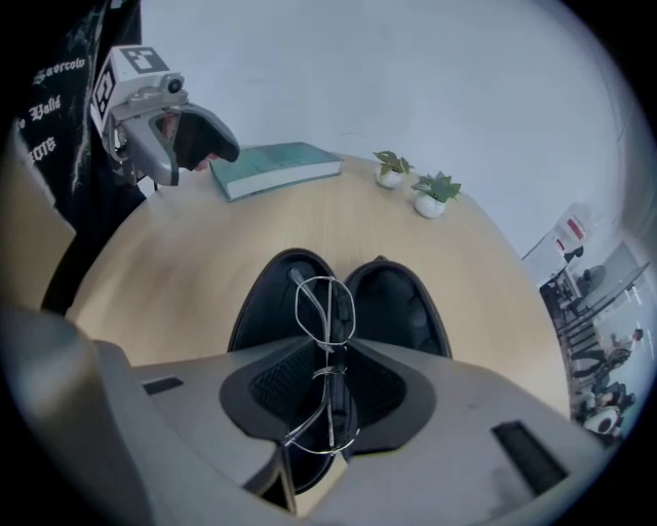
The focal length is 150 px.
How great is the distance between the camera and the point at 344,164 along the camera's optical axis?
39.5 centimetres

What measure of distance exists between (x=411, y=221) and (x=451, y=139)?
52.8 centimetres

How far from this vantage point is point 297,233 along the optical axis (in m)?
0.20

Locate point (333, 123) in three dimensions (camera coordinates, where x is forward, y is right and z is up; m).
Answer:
(0.434, 0.013, 0.468)

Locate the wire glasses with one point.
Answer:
(325, 311)

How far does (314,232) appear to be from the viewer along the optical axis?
0.20 metres

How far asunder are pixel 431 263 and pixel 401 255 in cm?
5.1

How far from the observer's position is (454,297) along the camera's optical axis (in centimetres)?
17.1

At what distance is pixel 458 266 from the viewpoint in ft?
0.69

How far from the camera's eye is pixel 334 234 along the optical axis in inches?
8.11

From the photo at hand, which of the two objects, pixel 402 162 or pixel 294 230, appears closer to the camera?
pixel 294 230

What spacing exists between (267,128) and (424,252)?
0.64 meters

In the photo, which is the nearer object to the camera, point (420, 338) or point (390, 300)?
point (420, 338)

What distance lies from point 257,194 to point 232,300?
7.43 inches

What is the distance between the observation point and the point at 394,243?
0.21 meters

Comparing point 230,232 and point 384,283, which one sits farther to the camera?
point 230,232

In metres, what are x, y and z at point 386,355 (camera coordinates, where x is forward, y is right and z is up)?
(0.073, 0.031, -0.052)

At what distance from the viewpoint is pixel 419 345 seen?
10.1cm
